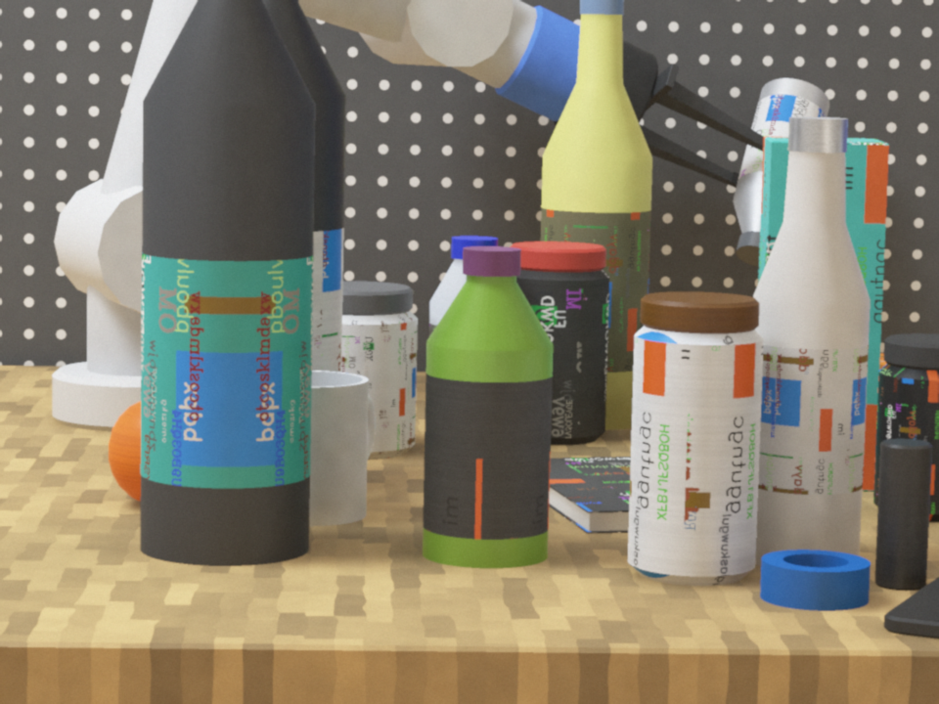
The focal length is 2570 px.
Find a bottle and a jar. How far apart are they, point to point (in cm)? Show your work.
Bottle: pixel (487, 422), depth ≈ 129.9 cm
Jar: pixel (573, 330), depth ≈ 168.5 cm
Offset in the image plane ≈ 7.8 cm
Depth offset = 168.5 - 129.9 = 38.6 cm
Distance = √(offset in the image plane² + depth offset²) = √(7.8² + 38.6²) = 39.4 cm
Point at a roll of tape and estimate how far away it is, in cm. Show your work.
Pixel: (815, 580)
Edge pixels: (761, 578), (869, 582)
Size in the image = √((869 - 761)² + (582 - 578)²) = 108 px
Physical size ≈ 5.2 cm
Distance from the camera = focal length · physical size / size in the image = 2570 · 5.2 / 108 = 123.7 cm
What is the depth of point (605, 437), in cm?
173.7
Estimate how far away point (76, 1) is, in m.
2.008
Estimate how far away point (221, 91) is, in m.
1.273
